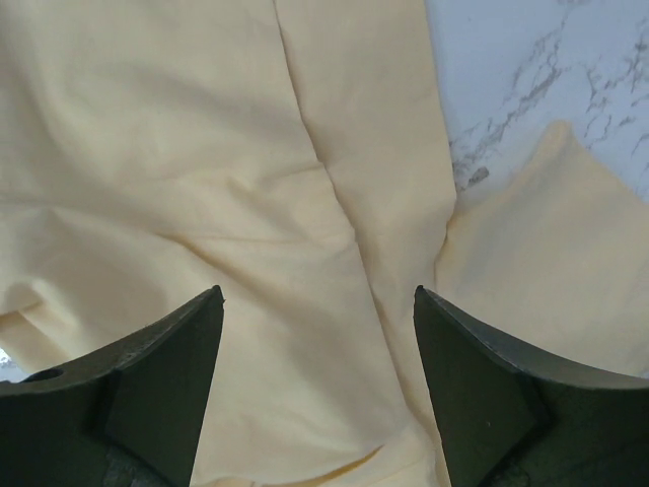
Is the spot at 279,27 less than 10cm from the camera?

no

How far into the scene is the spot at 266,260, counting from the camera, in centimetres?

25.2cm.

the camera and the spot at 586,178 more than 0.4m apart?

no

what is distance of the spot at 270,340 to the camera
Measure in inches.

10.3in from the camera.

